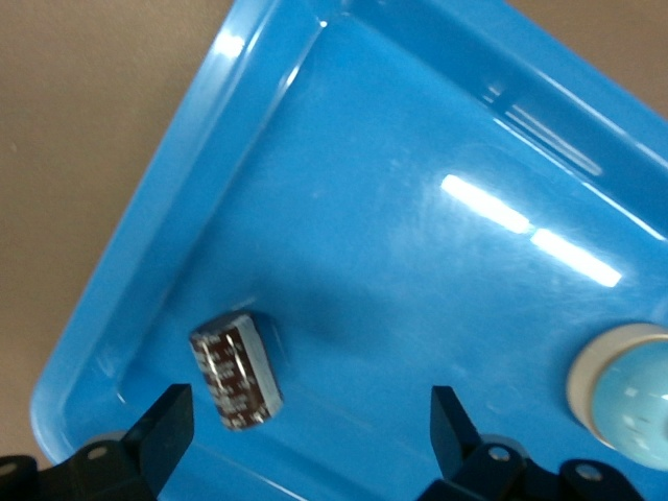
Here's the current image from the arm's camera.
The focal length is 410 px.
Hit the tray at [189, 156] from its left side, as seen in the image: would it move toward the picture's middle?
yes
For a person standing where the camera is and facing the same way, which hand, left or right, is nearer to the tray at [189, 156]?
left
